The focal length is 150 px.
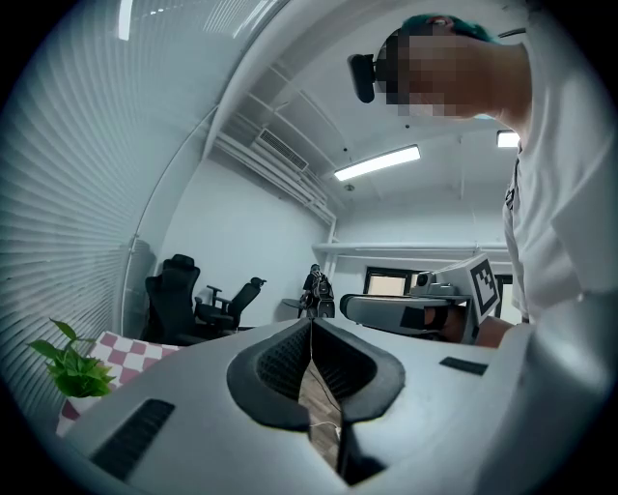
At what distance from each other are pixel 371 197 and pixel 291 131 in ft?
7.622

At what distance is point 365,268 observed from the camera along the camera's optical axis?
3.200m

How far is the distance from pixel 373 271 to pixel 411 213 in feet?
5.006

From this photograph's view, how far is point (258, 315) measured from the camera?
8.791 ft

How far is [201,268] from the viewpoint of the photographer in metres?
1.953

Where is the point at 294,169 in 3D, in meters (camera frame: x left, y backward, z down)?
(0.258, -2.391, -1.379)

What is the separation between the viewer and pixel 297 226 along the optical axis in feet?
10.921

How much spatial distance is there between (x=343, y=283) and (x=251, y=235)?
7.682 ft

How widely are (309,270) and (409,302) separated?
3.556 m

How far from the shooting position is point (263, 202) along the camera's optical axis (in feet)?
8.884

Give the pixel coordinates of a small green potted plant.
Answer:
(71, 367)

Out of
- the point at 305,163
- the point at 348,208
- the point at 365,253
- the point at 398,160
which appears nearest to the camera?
the point at 398,160

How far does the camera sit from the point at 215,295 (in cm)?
203.3

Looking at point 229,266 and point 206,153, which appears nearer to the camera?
point 206,153

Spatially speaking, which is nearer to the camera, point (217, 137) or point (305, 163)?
point (217, 137)

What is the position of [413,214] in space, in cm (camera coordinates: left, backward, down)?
(-214.8, -257.5, -67.9)

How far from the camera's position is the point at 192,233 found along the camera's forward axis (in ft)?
6.059

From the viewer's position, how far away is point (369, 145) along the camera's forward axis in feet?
6.890
